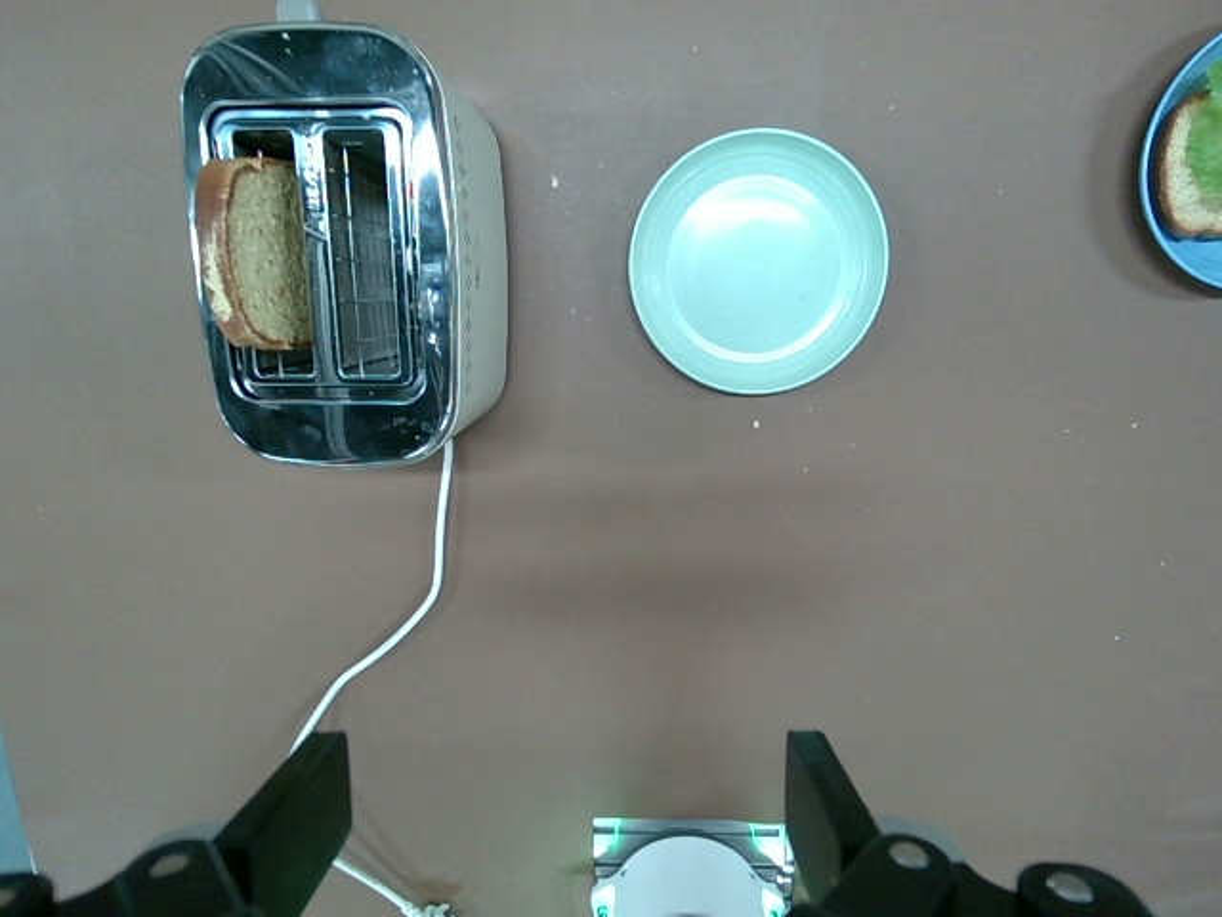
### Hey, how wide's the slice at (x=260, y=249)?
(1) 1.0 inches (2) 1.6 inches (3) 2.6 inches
(3)

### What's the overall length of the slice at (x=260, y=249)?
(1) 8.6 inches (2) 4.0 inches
(2)

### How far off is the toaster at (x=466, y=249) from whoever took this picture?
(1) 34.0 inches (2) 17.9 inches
(2)

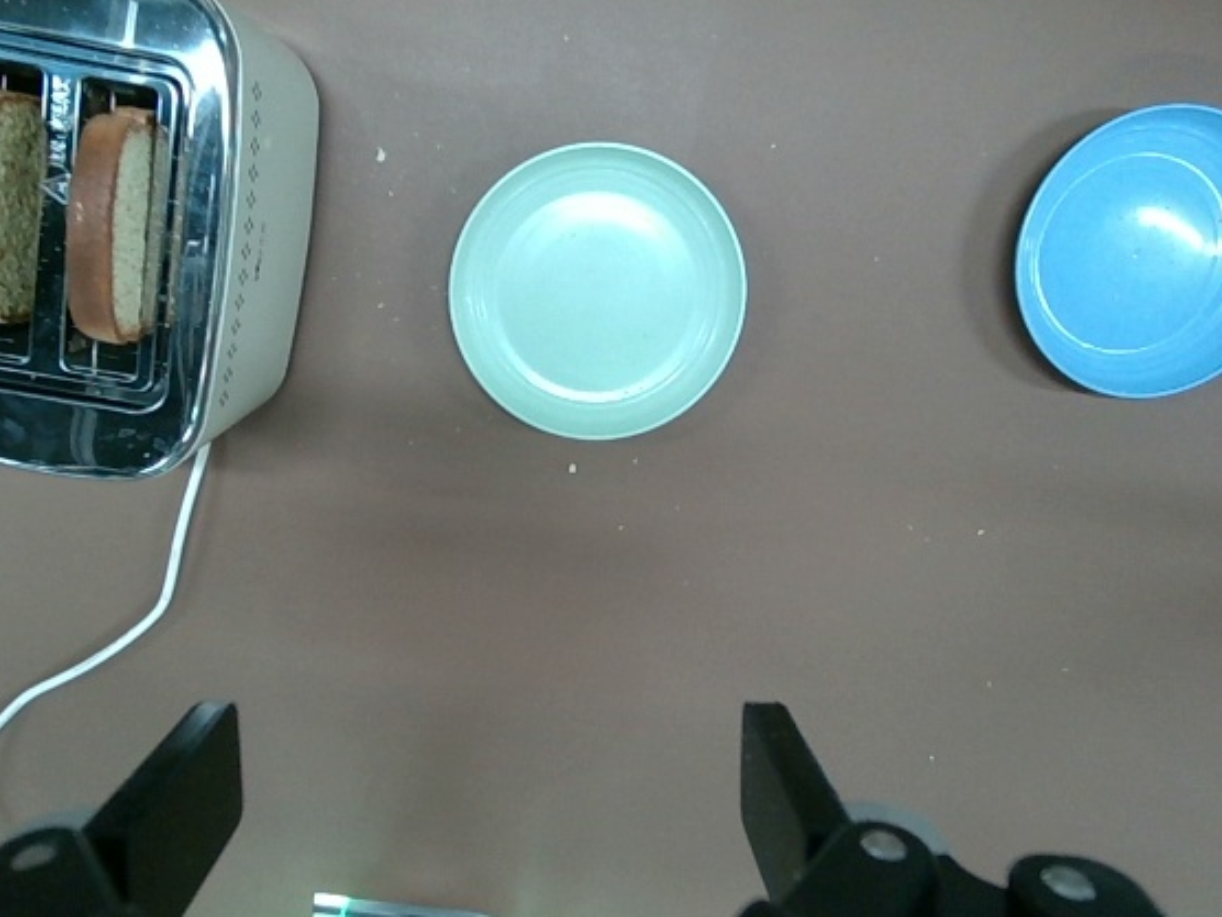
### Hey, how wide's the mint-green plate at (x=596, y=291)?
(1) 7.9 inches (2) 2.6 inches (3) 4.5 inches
(1)

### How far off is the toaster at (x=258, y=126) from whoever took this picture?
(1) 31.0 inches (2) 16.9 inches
(2)

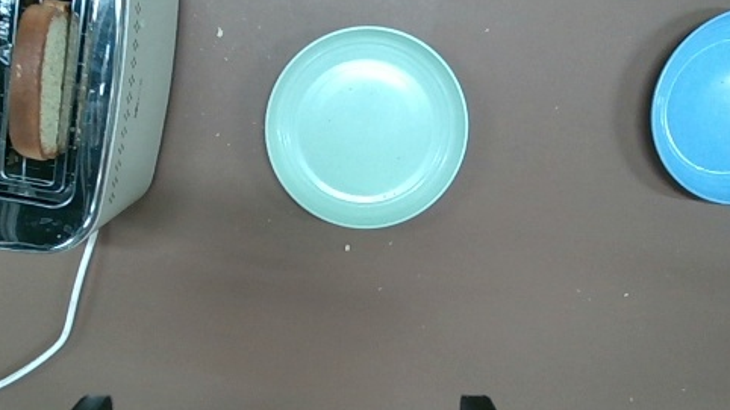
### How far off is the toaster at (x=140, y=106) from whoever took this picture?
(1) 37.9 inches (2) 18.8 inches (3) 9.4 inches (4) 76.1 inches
(2)

